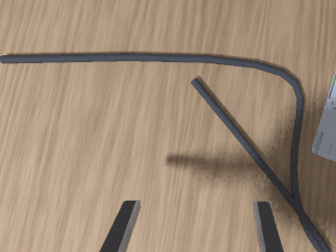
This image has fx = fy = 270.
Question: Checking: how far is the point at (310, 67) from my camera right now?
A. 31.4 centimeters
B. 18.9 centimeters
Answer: B. 18.9 centimeters

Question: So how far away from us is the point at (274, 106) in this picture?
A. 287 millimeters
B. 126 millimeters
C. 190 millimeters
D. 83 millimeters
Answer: C. 190 millimeters

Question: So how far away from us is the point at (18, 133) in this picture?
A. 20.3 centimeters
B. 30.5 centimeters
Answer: A. 20.3 centimeters

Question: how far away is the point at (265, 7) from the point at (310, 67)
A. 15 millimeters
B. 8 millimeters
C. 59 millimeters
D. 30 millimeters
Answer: C. 59 millimeters

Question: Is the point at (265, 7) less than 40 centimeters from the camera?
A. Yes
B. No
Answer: A. Yes

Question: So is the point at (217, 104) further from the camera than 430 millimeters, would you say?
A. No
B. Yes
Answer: A. No

